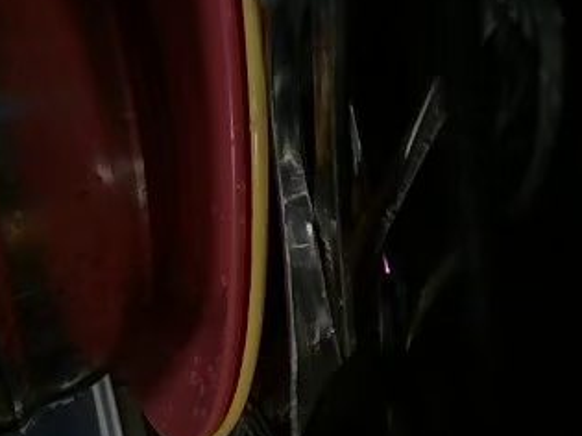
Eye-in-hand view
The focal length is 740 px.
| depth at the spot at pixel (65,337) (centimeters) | 16.8 |
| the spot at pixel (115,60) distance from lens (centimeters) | 16.3 |
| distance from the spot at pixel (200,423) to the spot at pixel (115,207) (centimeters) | 6.1 |
